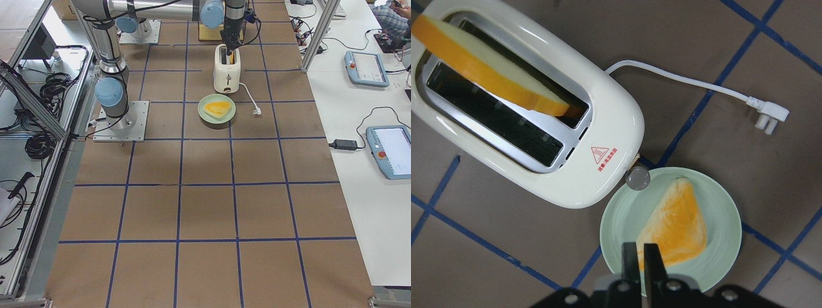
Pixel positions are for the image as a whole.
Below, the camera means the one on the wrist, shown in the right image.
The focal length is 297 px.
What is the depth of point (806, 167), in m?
0.42
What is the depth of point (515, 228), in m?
0.44
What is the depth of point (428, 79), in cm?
25.6
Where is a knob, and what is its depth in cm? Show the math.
Pixel: (637, 179)
Opposite edges: (625, 178), (650, 178)
Span in the image = 650 - 625 = 25 px
Physical span ~ 2.4 cm
Distance = focal length * physical span / span in the image = 297 * 2.4 / 25 = 28.5 cm
